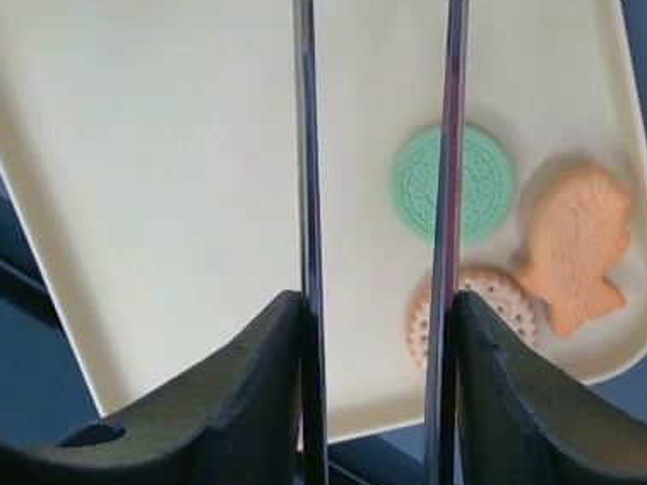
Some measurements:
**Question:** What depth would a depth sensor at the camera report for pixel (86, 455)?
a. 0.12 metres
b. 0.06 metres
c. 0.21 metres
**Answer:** b

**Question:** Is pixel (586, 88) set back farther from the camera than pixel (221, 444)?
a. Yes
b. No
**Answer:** a

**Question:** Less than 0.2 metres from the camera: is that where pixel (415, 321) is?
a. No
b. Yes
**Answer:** a

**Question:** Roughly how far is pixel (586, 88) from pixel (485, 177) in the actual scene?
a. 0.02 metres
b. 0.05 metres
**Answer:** b

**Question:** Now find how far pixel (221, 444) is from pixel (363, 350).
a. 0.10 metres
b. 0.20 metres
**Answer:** b

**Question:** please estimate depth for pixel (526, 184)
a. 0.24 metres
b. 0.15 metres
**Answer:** a

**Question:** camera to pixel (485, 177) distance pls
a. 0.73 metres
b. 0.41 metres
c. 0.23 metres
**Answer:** c

